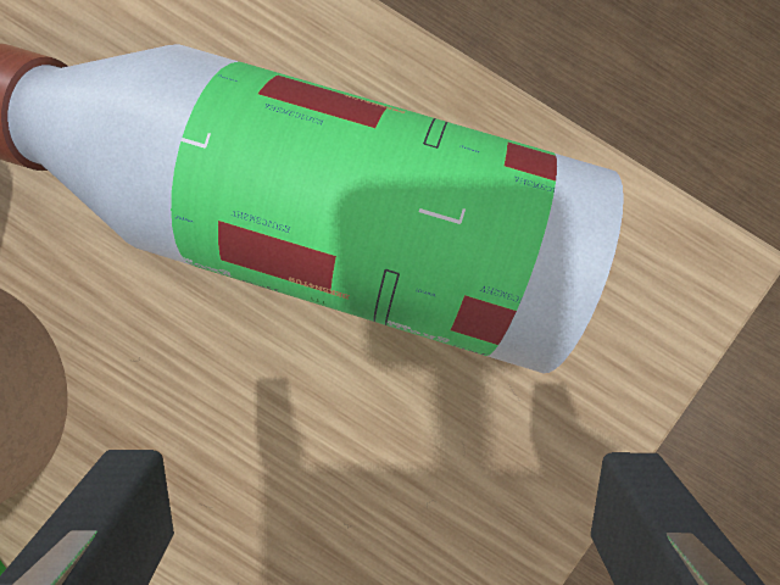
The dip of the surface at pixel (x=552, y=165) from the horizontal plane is 51°.
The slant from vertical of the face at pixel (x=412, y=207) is 86°.
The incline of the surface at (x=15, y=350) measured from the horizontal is 89°.
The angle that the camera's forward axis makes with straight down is 4°.
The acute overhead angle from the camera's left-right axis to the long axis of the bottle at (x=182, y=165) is 17°.
